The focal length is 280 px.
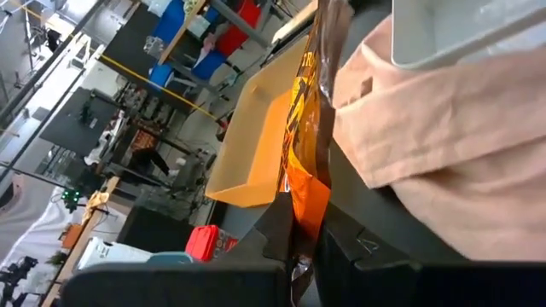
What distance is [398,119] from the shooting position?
0.23 meters

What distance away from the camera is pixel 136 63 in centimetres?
366.7

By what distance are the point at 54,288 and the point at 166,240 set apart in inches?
34.30

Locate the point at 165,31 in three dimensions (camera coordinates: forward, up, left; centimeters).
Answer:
(304.7, 137.8, 122.6)

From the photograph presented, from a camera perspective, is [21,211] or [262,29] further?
[21,211]

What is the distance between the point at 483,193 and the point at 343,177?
153mm

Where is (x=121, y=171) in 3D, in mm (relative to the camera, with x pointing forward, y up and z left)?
(3097, -178, 1735)

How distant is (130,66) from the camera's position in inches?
144.63

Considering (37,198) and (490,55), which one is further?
(37,198)

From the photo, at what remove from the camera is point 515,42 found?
19.1 centimetres

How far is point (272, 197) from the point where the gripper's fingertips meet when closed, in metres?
0.28

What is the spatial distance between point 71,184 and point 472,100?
3.54m

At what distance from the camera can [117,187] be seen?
274.9cm

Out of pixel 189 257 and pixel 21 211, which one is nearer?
pixel 189 257

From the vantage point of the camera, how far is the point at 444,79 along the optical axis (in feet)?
0.71

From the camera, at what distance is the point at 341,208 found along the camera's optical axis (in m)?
0.30

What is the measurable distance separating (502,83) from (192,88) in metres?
4.29

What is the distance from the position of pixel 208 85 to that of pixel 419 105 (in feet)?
12.55

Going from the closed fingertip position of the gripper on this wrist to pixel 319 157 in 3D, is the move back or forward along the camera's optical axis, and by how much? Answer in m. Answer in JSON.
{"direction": "back", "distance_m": 0.027}

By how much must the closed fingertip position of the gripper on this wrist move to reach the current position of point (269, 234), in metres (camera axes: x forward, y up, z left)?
(-0.039, -0.001, 0.012)

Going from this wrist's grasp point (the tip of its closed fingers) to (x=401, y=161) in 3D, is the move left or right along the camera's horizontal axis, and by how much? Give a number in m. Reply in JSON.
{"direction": "right", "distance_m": 0.093}

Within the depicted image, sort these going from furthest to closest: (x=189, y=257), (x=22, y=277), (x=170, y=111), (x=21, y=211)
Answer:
(x=170, y=111)
(x=21, y=211)
(x=22, y=277)
(x=189, y=257)

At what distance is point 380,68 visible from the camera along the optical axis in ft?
0.85

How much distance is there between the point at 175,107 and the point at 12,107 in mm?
2308

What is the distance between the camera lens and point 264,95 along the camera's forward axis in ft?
1.86

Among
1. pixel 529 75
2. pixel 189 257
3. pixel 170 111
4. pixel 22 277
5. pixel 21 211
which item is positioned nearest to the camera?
pixel 529 75

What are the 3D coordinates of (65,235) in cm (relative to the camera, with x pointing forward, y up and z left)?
(244.6, -71.4, 188.2)
